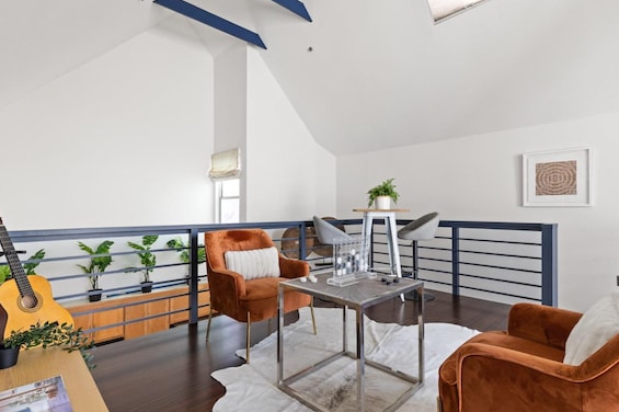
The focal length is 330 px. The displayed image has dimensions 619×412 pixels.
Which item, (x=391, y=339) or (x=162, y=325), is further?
(x=162, y=325)

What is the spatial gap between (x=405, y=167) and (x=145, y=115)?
13.1 feet

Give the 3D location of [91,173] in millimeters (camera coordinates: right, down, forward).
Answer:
(-3007, -446, 4708)

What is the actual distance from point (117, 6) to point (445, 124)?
3829 millimetres

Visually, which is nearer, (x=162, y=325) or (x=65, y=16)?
(x=65, y=16)

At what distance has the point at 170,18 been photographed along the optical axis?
5104mm

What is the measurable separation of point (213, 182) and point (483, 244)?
429cm

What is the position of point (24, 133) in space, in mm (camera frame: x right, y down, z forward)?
(-3527, -904, 4266)

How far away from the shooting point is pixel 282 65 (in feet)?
16.0

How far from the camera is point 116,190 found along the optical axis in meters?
4.89

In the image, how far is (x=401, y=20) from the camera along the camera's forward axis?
3.44 metres

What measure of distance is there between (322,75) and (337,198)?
212 centimetres

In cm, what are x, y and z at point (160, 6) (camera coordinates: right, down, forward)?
(-180, -243, 411)

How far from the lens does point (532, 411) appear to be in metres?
1.00

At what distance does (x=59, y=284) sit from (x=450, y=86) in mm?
5544

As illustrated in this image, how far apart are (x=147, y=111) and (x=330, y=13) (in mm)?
3085

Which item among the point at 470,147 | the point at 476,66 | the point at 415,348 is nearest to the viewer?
the point at 415,348

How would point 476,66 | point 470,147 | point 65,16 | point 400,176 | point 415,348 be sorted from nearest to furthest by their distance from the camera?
point 415,348 → point 65,16 → point 476,66 → point 470,147 → point 400,176

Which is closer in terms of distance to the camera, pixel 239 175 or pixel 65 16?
pixel 65 16

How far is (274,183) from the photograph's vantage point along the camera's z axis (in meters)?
5.13

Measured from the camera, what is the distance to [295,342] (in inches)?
105

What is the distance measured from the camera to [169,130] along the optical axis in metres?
5.29

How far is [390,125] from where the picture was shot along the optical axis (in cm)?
464
